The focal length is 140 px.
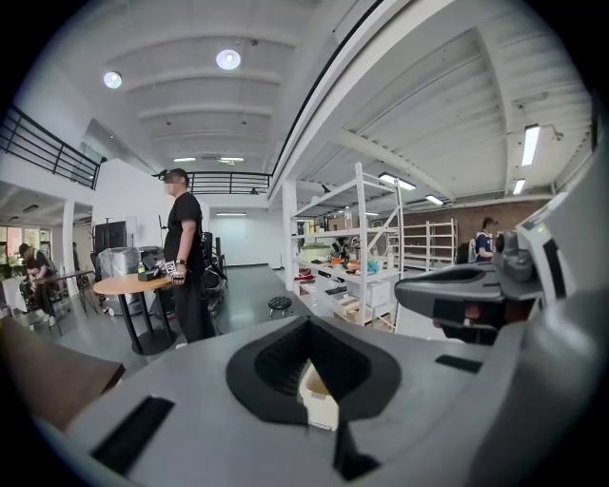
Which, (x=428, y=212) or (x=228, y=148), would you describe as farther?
(x=228, y=148)

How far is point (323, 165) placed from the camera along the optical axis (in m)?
2.583

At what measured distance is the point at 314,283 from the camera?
2.338 metres

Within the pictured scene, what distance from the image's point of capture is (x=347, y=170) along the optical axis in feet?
9.102

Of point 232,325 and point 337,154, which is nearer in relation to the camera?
point 232,325

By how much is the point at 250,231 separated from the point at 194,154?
4.992 meters

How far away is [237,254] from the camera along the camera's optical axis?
17.250 ft

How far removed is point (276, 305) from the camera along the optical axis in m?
1.747

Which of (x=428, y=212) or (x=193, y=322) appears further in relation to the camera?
(x=428, y=212)

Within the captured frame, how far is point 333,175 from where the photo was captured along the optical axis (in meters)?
3.019

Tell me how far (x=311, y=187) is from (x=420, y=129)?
250.3cm

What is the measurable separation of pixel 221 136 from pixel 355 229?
6.709m

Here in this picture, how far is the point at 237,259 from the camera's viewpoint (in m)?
5.269

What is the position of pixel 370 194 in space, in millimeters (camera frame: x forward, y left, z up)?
(1460, -702, 552)

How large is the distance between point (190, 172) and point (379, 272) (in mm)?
5890

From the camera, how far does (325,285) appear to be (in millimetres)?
2213

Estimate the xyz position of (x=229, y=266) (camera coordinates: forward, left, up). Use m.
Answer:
(5.215, 3.013, -0.872)
